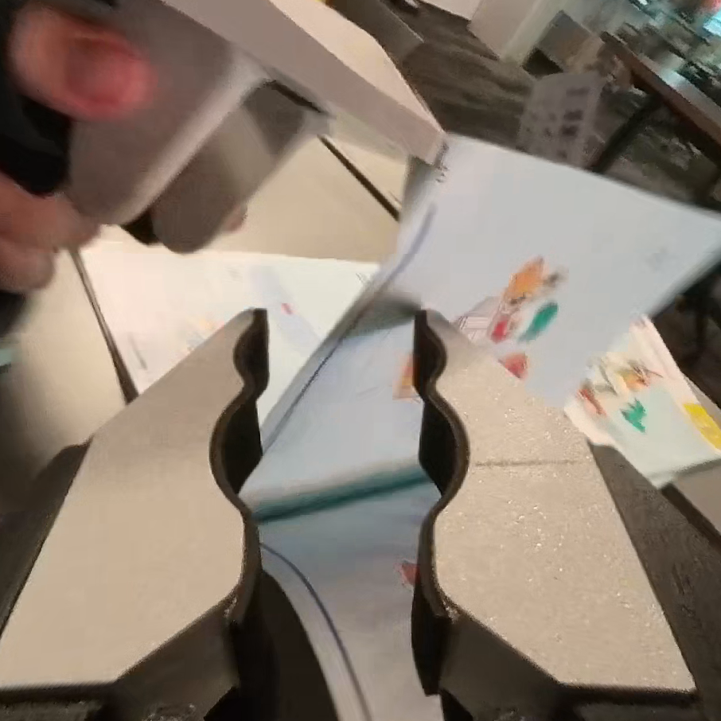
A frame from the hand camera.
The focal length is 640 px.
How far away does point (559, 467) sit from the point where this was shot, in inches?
3.6
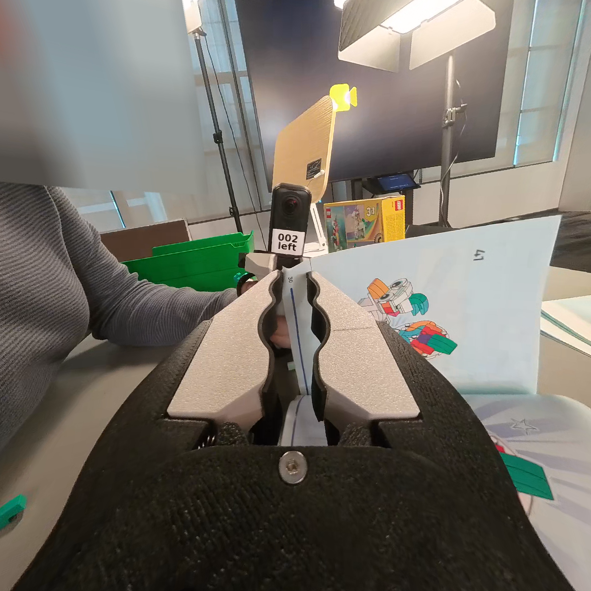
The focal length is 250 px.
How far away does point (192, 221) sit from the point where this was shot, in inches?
115.7
